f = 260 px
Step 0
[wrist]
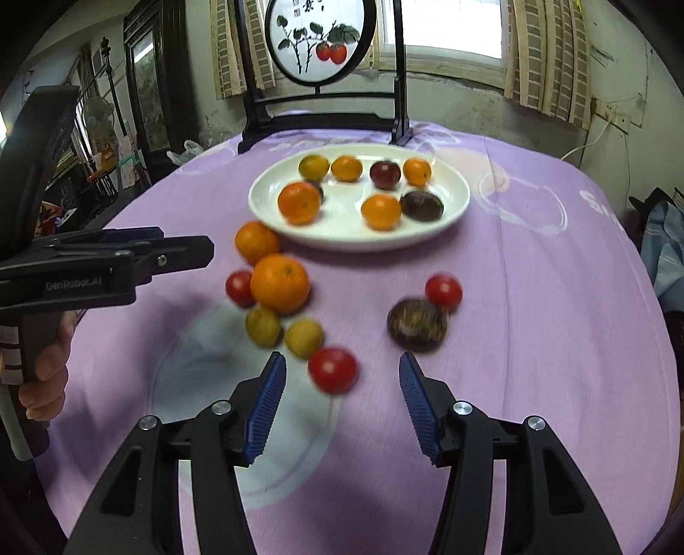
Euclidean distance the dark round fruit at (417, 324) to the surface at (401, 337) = 1.3 centimeters.
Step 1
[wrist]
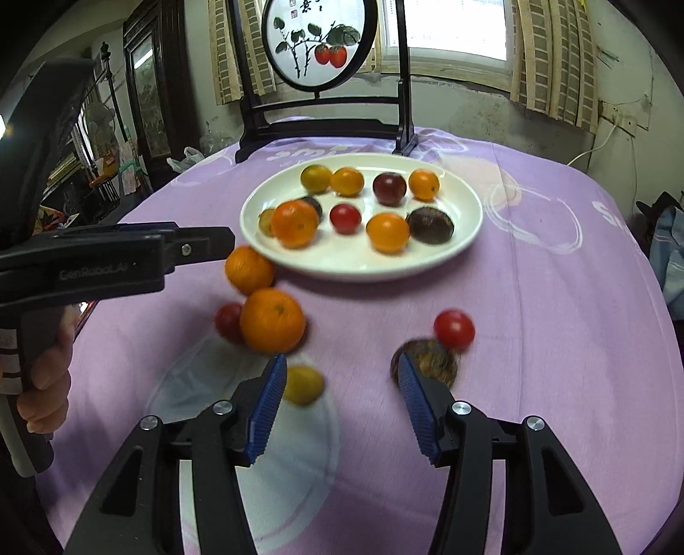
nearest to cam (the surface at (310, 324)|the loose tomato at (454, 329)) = The loose tomato at (454, 329).
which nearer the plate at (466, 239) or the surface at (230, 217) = The plate at (466, 239).
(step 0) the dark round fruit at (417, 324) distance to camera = 16.6 centimeters.
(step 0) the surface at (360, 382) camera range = 16.3 centimeters.
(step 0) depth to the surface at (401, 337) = 16.7 centimeters.
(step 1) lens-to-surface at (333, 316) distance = 19.9 centimeters.
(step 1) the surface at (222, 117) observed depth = 115.2 centimeters.
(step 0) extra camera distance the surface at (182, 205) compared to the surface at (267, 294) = 16.8 centimeters.
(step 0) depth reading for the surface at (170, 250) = 10.7 centimeters.
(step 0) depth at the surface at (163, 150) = 119.5 centimeters.
